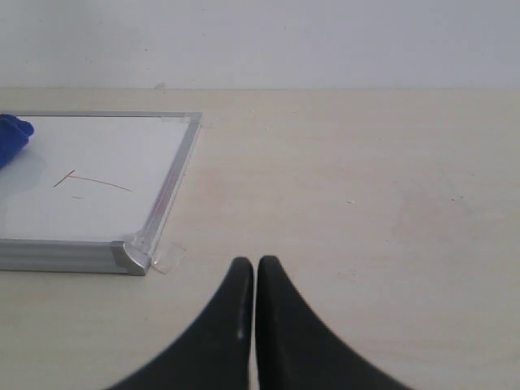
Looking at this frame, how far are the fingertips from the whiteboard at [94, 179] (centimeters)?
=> around 36.9 centimeters
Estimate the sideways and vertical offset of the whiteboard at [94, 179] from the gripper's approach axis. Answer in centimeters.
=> left 17.6 centimeters and down 8.2 centimeters
